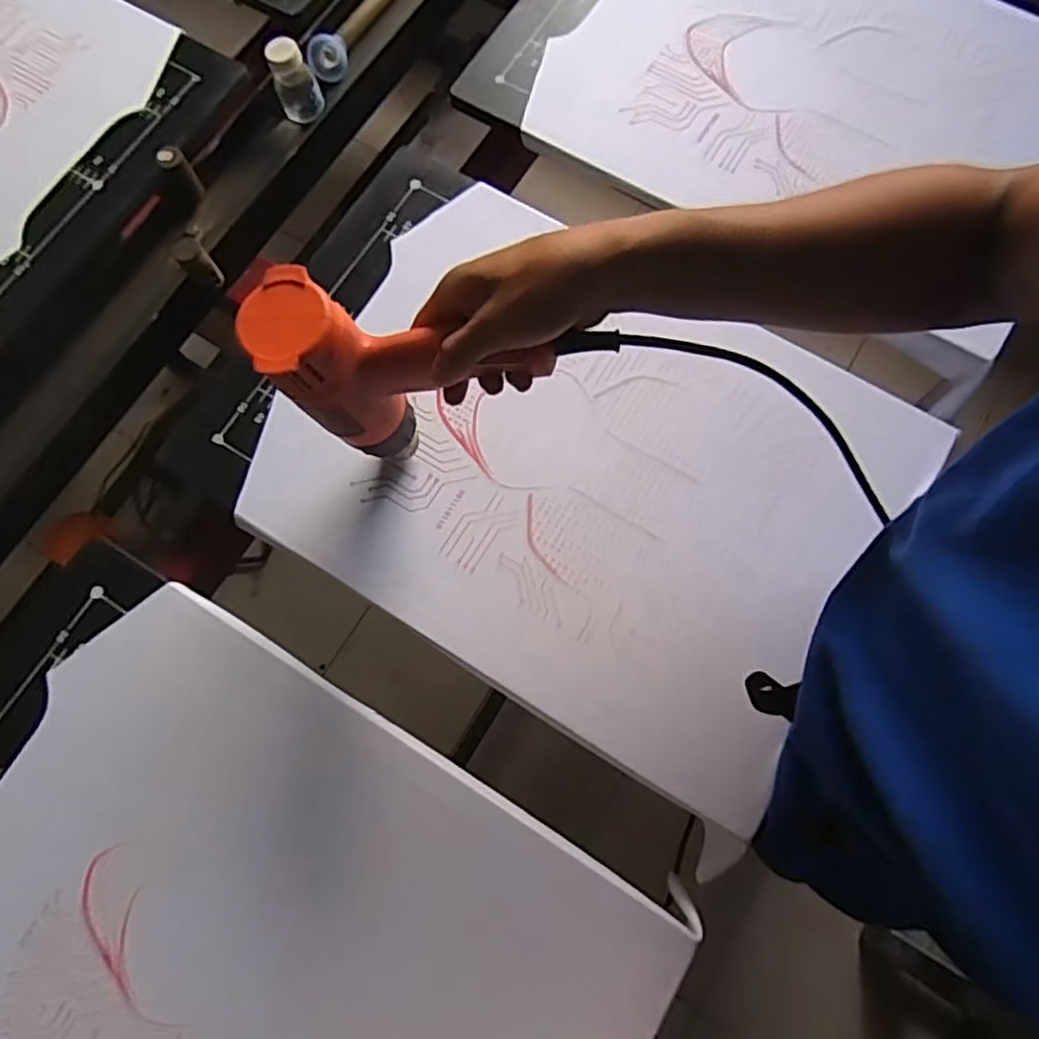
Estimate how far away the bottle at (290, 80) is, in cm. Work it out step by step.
Edges: (274, 37), (312, 122)
Actual size ≈ 9.2 cm
Size in pixels = √((312 − 274)² + (122 − 37)²) = 93 px
Focal length ≈ 690 px
Distance from the camera = focal length × actual size ÷ size in pixels = 690 × 9.2 ÷ 93 = 68.3 cm
